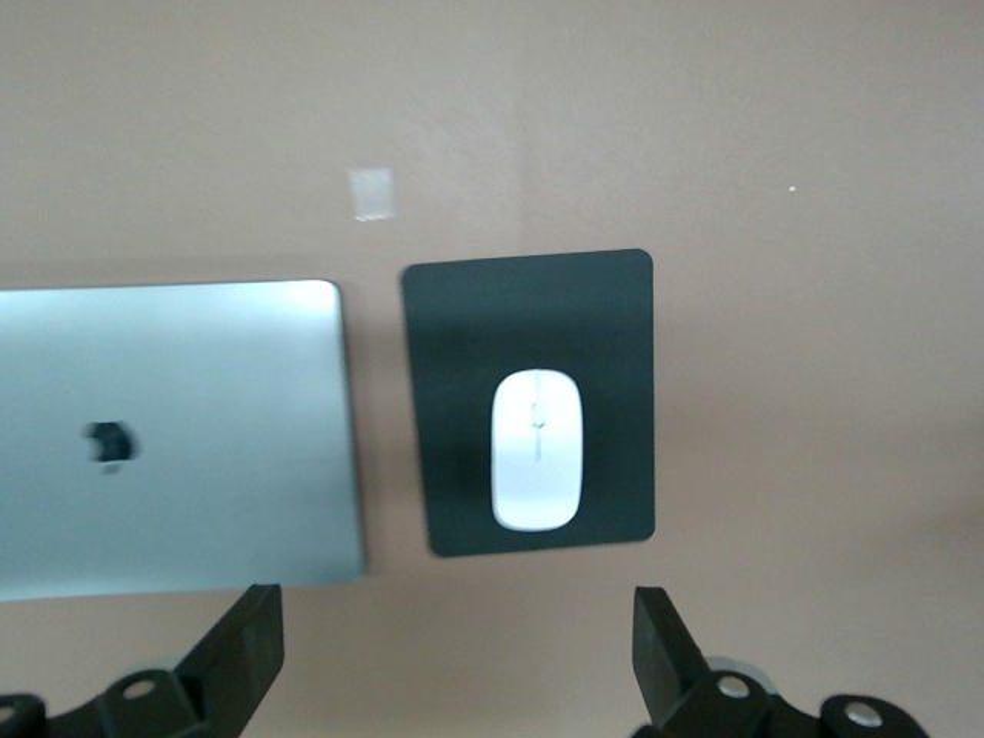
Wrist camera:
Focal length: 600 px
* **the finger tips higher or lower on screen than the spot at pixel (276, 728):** higher
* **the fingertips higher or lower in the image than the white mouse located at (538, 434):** lower
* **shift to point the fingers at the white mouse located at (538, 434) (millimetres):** right: 38 / up: 2
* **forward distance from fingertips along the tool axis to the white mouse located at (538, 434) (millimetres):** 236
